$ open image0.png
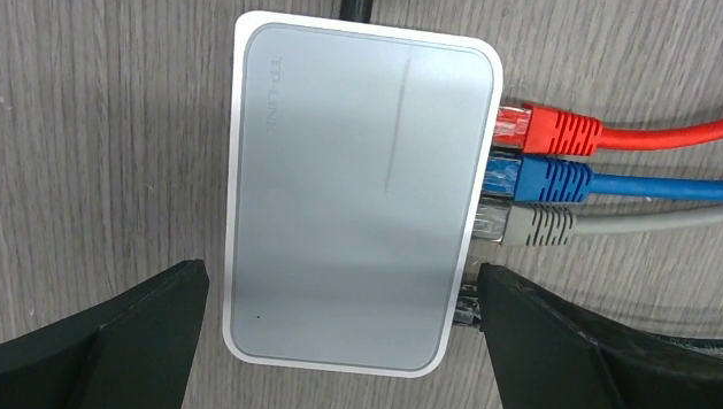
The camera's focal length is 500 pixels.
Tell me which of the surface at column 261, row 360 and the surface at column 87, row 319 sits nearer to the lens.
The surface at column 87, row 319

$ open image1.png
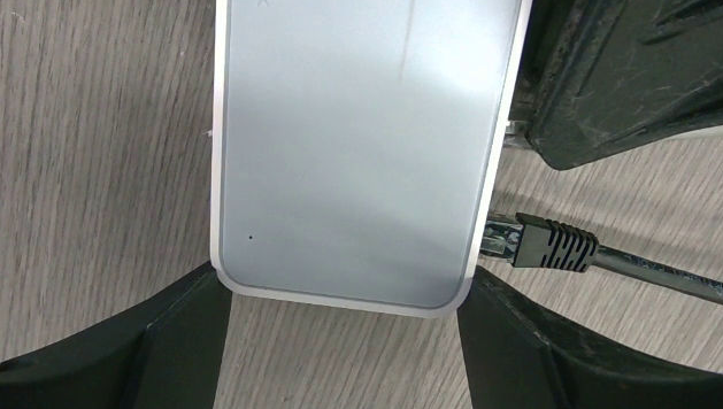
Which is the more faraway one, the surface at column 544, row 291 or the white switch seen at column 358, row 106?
The surface at column 544, row 291

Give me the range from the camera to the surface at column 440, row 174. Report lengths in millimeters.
121 millimetres

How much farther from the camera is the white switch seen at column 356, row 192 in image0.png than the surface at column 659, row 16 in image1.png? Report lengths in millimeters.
46 millimetres

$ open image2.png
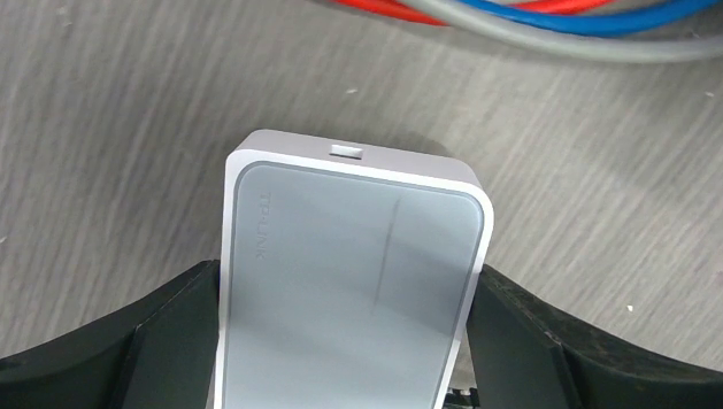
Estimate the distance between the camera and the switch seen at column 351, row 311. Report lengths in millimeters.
138 millimetres

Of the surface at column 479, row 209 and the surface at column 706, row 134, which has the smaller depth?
The surface at column 479, row 209

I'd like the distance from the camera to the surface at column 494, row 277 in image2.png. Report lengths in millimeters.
127 millimetres

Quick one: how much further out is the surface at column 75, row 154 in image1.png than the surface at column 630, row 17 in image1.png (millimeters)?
48 millimetres

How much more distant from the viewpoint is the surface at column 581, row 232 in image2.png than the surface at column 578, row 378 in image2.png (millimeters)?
95 millimetres

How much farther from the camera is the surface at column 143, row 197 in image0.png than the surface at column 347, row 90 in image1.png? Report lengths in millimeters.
43 millimetres

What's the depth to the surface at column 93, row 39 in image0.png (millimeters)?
142 millimetres

